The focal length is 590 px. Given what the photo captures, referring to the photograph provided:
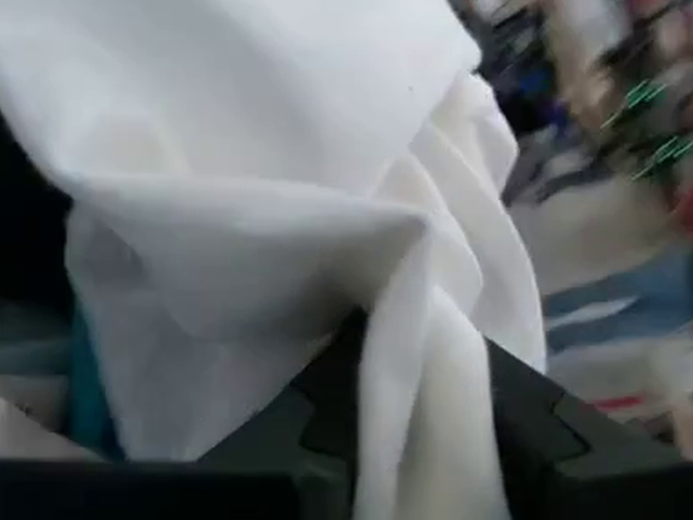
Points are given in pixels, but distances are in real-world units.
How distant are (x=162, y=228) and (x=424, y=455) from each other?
0.163 ft

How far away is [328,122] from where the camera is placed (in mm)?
107

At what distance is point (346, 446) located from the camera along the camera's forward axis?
0.06 meters

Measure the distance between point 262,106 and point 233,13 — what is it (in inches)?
0.71

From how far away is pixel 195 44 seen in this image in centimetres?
10.7

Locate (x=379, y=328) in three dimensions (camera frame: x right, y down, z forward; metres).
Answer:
(0.004, 0.009, 0.075)

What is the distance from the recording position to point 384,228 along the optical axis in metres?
0.08

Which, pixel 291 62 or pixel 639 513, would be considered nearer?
pixel 639 513

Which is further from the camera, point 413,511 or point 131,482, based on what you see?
point 413,511

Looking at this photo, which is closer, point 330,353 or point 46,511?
point 46,511

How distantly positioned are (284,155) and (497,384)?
2.18 inches

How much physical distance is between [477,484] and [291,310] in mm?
44

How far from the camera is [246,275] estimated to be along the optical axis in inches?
3.66

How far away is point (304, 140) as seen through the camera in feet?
0.35

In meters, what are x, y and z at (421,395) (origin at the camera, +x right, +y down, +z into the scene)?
(0.009, 0.017, 0.073)

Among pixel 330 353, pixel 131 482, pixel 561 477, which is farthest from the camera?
pixel 330 353

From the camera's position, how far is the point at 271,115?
0.349 ft

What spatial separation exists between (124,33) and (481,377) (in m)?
0.09

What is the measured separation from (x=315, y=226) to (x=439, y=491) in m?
0.04

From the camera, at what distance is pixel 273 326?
103 mm

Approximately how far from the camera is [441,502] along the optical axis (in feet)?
0.22

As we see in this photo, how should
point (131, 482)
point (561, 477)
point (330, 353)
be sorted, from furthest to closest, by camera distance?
1. point (330, 353)
2. point (561, 477)
3. point (131, 482)

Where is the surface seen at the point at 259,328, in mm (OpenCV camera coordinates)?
(-15, 12, 104)
